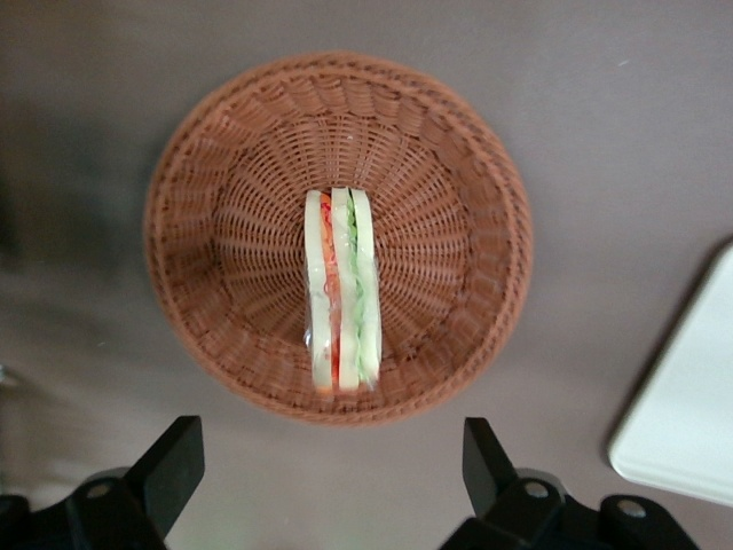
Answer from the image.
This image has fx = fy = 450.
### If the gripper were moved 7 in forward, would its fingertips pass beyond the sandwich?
yes

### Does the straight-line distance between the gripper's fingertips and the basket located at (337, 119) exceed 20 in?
no

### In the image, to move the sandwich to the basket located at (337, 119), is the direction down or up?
up

